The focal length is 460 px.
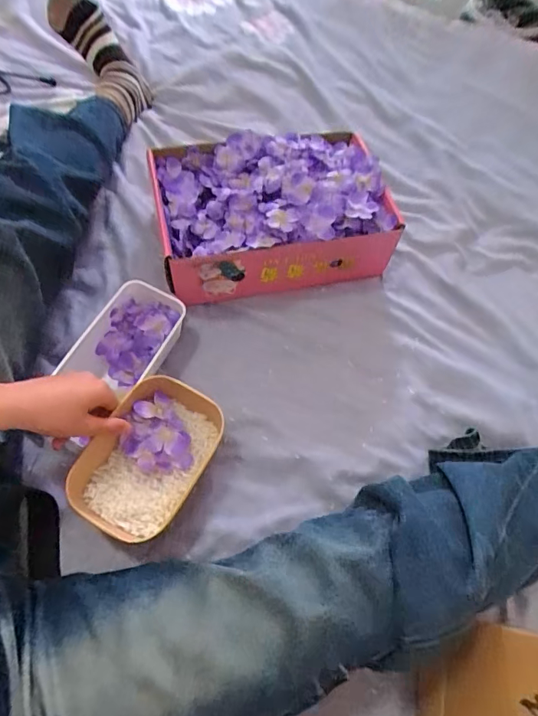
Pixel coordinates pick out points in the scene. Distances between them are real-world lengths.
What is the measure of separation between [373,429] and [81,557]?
0.363m

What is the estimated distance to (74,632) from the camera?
396 mm

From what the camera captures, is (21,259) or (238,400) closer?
(21,259)

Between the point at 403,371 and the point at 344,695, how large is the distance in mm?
372

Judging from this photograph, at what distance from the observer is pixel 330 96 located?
89.8cm

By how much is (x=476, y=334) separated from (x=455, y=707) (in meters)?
0.446

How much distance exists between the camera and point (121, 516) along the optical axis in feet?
1.629

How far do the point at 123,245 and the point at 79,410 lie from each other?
313 mm

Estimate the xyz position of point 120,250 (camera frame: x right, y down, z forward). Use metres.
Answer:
(-0.217, -0.157, 0.670)

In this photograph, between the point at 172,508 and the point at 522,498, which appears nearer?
the point at 522,498

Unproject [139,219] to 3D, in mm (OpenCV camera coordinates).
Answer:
(-198, -212, 697)

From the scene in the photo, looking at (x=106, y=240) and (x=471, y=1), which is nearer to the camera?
(x=106, y=240)

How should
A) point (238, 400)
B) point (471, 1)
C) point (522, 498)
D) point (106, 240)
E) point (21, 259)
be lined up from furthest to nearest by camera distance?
point (471, 1)
point (106, 240)
point (238, 400)
point (21, 259)
point (522, 498)

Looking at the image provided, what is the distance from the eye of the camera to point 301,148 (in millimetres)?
628

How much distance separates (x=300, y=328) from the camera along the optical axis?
66.1 centimetres

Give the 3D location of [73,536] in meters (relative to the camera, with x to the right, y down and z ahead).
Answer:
(-0.210, 0.192, 0.499)

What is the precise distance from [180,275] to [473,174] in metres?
0.560

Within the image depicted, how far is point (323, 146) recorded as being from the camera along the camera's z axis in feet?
2.152

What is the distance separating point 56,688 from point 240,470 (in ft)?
0.844

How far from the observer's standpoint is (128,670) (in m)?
0.367

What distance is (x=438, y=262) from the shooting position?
2.323ft

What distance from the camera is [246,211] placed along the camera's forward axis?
0.614m

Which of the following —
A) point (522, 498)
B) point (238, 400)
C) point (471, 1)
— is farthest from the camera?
point (471, 1)
